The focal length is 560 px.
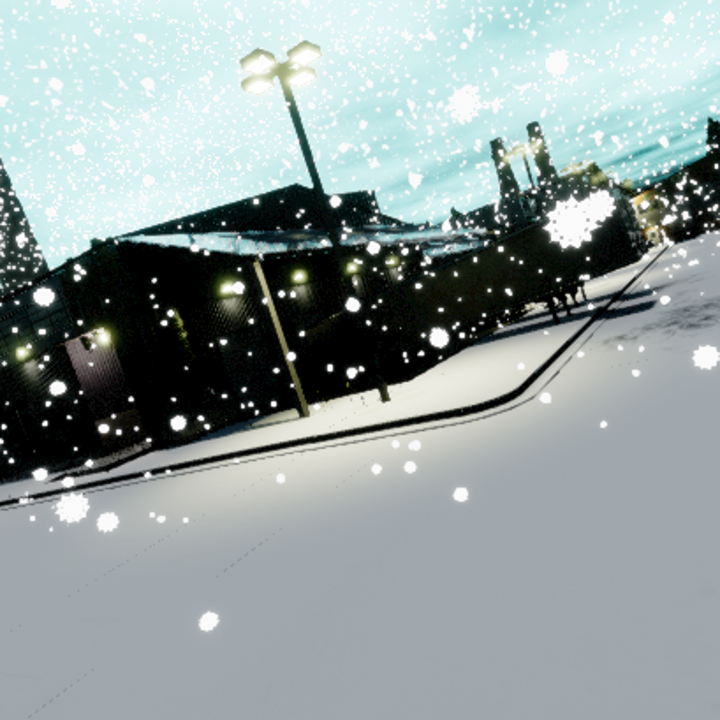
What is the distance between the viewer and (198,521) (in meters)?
11.2

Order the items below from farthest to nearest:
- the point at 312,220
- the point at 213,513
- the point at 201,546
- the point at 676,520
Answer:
the point at 312,220 → the point at 213,513 → the point at 201,546 → the point at 676,520

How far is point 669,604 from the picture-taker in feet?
13.5

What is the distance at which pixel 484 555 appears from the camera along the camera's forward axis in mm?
5913

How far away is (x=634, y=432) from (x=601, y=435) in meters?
0.51

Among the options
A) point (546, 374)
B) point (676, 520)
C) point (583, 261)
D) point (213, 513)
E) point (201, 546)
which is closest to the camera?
point (676, 520)

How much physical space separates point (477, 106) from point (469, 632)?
4056mm

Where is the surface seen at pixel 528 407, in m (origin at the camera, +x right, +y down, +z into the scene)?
(3.57, 1.00, 11.48)

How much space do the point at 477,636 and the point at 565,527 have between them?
6.10 feet

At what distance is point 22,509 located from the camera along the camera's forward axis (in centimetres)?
2069

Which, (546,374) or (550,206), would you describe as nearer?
(546,374)

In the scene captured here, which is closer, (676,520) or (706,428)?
(676,520)

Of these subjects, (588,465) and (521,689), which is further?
(588,465)

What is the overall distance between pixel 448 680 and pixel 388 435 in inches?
350

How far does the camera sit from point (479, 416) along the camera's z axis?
11837 mm

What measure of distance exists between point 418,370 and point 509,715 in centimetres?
2448

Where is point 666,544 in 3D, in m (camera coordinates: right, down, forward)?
(2.82, 1.69, 4.90)

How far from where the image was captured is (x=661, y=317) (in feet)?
56.0

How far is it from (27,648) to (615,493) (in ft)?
25.4

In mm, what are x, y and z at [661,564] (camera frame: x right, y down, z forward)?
(2622, 1772, 4646)

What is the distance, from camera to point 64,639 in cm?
766

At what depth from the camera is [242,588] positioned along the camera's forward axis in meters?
7.29

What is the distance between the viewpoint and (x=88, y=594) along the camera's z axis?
30.0 ft
